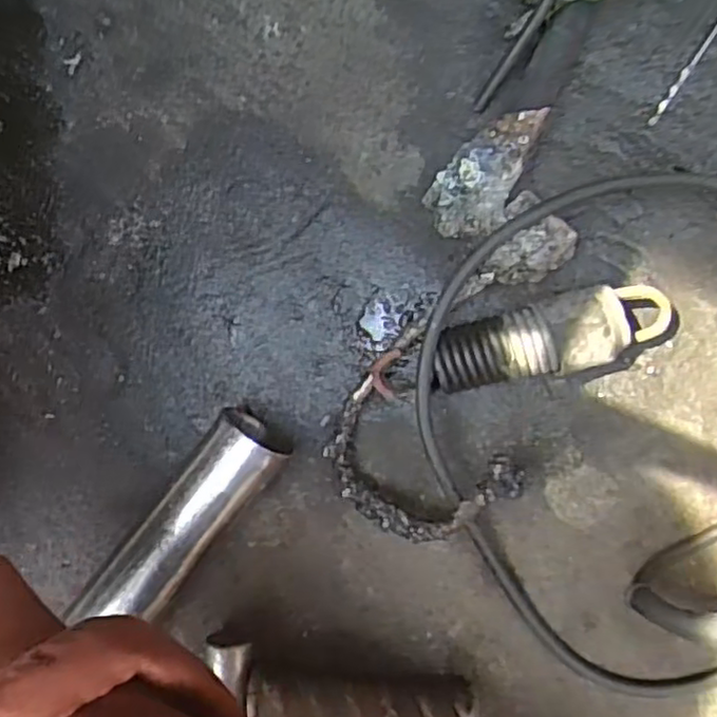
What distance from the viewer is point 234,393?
12.75 inches

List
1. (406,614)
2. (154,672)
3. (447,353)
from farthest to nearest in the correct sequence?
(406,614), (447,353), (154,672)

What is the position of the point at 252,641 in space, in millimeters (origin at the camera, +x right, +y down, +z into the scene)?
(-48, 127, 325)

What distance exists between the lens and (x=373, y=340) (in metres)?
0.32

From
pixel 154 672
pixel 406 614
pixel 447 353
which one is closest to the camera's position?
pixel 154 672

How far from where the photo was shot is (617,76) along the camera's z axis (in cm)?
30.7

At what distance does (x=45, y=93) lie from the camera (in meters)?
0.32

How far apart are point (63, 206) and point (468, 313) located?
0.19 meters

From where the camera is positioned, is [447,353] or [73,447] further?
[73,447]

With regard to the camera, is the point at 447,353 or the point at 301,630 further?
the point at 301,630

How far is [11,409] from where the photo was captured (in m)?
0.33

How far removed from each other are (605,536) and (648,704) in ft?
0.23

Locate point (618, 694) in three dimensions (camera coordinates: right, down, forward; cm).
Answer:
(10.8, 14.0, 31.2)

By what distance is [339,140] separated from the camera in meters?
0.32

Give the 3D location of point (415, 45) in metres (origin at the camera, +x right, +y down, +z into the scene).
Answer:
(0.025, -0.138, 0.314)

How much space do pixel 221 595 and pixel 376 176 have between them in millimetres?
201

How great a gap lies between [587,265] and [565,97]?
2.86 inches

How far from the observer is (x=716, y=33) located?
0.30m

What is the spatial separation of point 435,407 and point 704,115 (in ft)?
0.54

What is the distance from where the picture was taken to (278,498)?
32.5 cm

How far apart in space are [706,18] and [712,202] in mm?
77

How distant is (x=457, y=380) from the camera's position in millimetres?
292

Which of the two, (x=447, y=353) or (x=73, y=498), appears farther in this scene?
(x=73, y=498)
